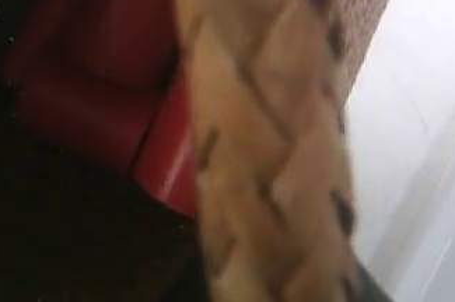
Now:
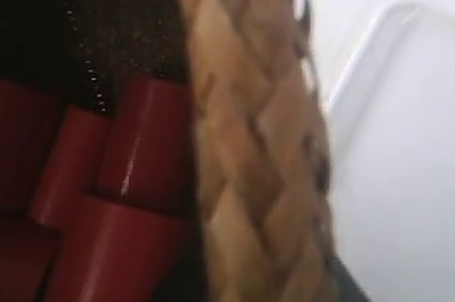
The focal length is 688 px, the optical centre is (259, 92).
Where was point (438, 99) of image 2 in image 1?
out of view
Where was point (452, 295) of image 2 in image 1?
out of view
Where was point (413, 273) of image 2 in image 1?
out of view
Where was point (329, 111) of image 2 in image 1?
out of view
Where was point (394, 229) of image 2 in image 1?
out of view
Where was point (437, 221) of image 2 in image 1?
out of view
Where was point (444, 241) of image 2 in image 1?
out of view
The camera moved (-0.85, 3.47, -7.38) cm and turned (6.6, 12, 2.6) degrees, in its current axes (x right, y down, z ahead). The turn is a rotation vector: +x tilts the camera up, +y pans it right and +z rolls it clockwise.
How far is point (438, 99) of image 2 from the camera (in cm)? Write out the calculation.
Same point in image 1: out of view, so can't triangulate
Depth ~ 46.4 cm
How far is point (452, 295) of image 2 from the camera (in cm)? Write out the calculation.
Same point in image 1: out of view, so can't triangulate
Depth ~ 40.6 cm
